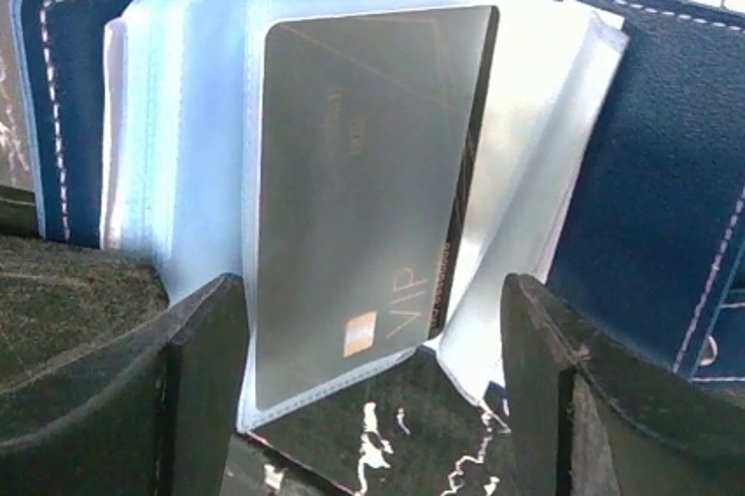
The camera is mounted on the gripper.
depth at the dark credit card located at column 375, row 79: 13.8 centimeters
